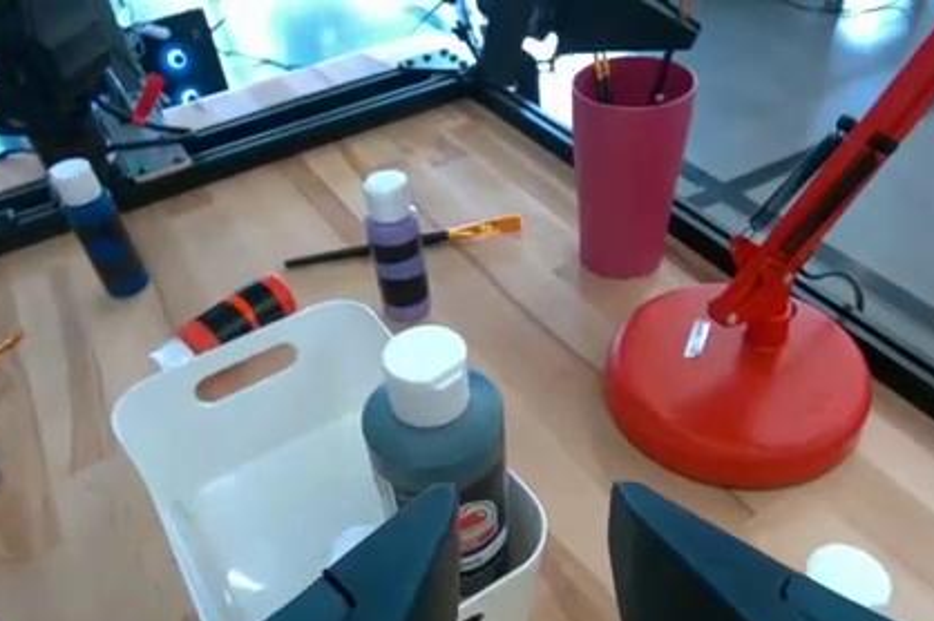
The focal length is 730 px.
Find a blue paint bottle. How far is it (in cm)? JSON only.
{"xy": [90, 208], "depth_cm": 49.5}
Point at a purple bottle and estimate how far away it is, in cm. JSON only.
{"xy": [392, 224], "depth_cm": 44.8}
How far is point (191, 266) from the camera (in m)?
0.567
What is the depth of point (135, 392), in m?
0.353
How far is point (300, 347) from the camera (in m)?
0.393
